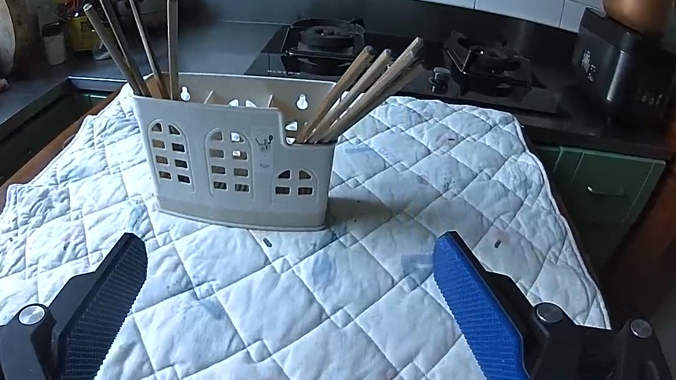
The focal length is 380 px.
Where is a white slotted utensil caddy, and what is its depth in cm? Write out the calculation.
Position in the image: (225, 162)
Endpoints: (145, 145), (332, 157)
Size in pixels = sqrt((332 - 145)^2 + (157 - 145)^2) = 187 px
Real size: about 18.2 cm
Distance = focal length * real size / size in pixels = 380 * 18.2 / 187 = 37.0 cm
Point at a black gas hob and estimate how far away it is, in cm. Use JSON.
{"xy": [466, 72], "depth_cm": 83.0}
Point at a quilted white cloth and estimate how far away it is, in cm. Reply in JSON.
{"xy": [276, 370], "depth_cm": 25.1}
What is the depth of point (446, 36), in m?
1.07
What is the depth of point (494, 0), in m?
1.00
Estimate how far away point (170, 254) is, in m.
0.35
